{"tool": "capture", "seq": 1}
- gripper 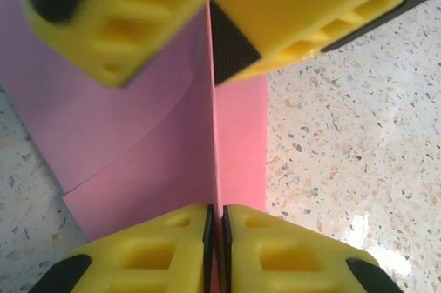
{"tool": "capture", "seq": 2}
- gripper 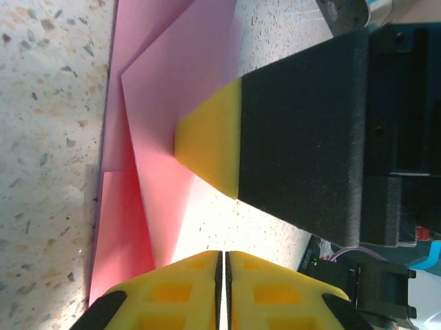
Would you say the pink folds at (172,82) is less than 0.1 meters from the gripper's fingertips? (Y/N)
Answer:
Y
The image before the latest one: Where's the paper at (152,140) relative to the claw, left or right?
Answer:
left
